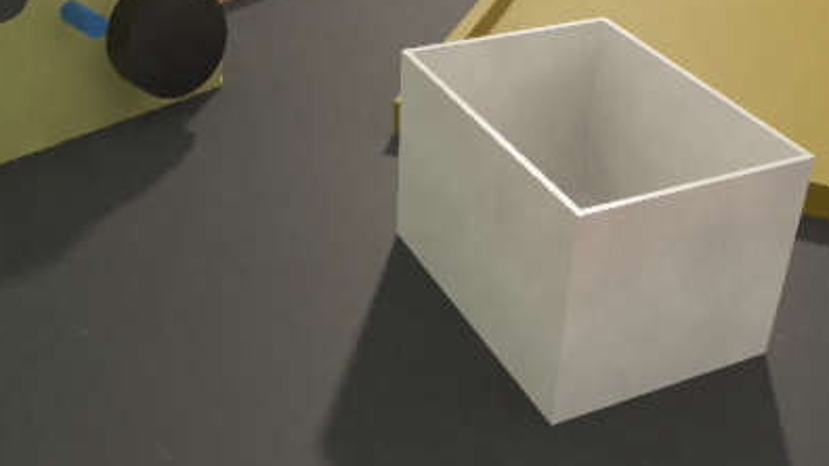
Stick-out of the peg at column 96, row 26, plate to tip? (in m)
0.016 metres
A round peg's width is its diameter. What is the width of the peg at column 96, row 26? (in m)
0.008 metres
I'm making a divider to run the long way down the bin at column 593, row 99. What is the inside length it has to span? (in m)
0.094 metres
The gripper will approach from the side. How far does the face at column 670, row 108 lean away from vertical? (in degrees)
0 deg
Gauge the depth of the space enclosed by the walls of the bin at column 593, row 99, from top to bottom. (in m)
0.063 metres
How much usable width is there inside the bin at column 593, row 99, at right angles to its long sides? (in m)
0.069 metres
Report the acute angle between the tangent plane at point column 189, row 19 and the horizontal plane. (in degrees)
90 deg
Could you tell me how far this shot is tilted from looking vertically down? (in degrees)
56 deg
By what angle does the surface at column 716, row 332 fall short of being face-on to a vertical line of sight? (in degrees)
90 deg
